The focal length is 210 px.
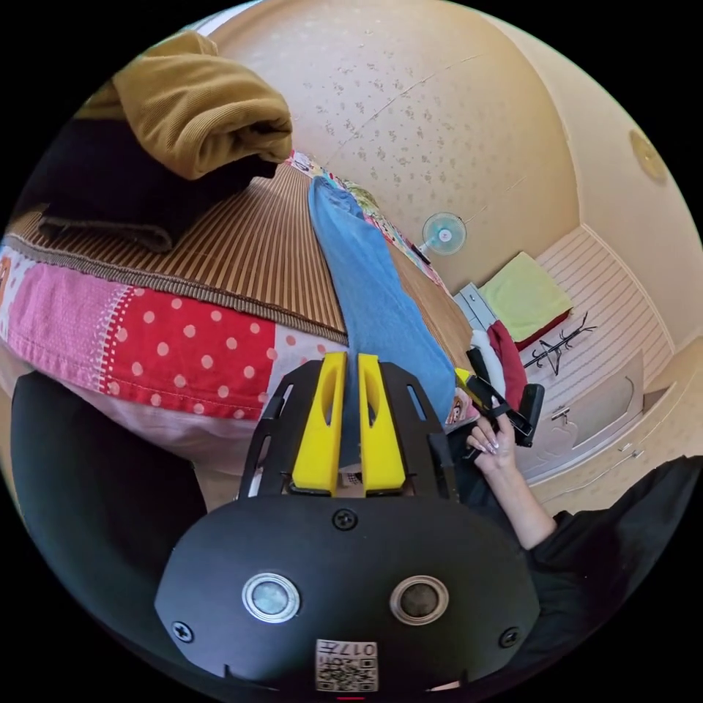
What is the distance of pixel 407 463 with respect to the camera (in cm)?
6.6

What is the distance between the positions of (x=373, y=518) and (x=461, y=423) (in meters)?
0.525

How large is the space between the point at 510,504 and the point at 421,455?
41.8cm

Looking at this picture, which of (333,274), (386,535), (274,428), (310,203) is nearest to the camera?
(386,535)

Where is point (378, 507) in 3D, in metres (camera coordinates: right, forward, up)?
(0.007, 0.048, -0.041)

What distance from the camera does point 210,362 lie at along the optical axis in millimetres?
125

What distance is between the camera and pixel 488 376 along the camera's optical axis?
30.19 inches

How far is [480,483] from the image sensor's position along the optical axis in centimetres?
34.9

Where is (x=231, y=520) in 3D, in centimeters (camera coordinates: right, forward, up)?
(-3.5, 4.1, -4.5)

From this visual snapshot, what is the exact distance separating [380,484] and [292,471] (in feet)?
0.098

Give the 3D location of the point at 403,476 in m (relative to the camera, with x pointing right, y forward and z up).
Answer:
(0.016, 0.062, -0.040)

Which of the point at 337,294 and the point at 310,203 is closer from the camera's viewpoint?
the point at 337,294

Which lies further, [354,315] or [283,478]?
[354,315]

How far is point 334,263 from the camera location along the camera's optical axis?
293 millimetres

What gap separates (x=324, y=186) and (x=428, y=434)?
0.834 m

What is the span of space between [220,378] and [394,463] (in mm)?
129

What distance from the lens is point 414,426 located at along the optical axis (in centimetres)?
7.9

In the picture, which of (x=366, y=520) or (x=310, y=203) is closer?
(x=366, y=520)

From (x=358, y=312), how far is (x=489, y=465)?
365 millimetres

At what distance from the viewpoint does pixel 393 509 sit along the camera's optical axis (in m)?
0.048

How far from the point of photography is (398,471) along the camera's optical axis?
0.064 metres

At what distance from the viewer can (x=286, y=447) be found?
0.228 ft

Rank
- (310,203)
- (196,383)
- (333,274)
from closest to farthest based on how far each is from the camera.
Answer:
(196,383)
(333,274)
(310,203)
